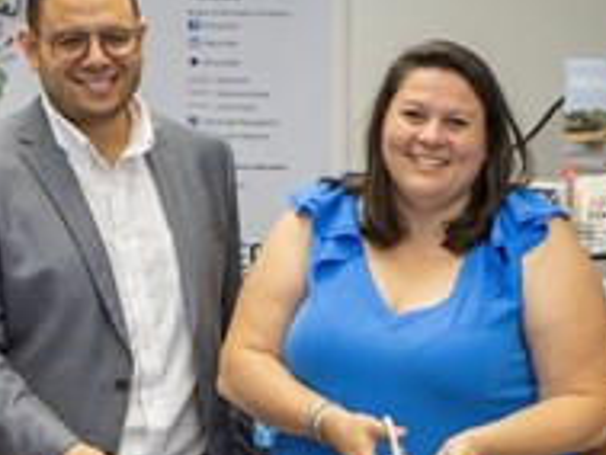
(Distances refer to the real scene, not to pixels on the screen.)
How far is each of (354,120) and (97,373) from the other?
3068 mm

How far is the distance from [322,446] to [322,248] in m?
0.27

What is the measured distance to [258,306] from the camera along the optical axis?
8.10 ft

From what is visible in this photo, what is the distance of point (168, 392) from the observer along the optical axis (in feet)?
8.42

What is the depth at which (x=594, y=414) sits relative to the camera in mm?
2373

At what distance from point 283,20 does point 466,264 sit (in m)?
3.21

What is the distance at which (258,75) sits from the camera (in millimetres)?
5528

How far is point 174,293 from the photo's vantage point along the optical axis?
258cm

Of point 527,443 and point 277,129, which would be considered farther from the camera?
point 277,129

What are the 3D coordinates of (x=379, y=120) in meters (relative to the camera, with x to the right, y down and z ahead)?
(0.11, -0.15, 2.45)

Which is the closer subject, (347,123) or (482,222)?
(482,222)

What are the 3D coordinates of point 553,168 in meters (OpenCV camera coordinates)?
(0.77, -0.18, 5.47)

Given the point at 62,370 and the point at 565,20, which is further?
the point at 565,20

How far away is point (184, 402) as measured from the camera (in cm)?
258

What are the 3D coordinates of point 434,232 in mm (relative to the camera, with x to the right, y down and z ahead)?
(181, 7, 2443)

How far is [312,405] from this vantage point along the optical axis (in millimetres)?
2353

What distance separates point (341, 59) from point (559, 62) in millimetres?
670

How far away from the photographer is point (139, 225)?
2.59 m

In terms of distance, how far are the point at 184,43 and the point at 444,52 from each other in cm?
316

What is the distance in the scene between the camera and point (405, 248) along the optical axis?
96.3 inches

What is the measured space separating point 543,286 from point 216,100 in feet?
10.6
